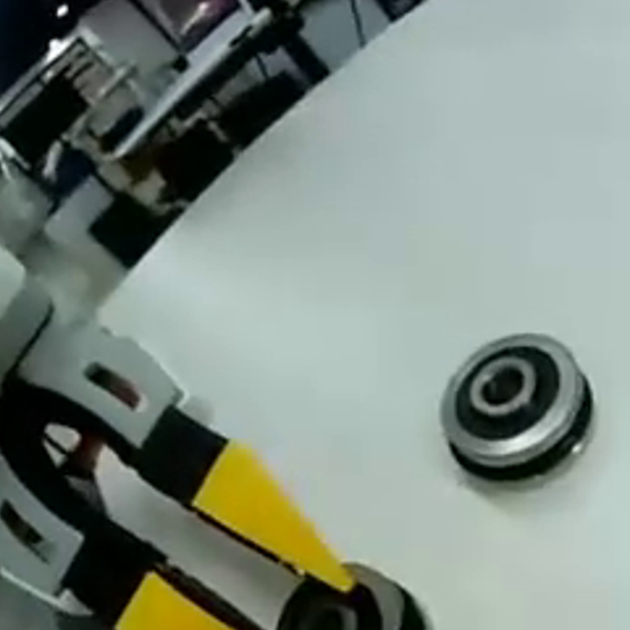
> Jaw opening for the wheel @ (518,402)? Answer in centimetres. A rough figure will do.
To fit around the wheel @ (518,402), the fingers should spread 4cm.
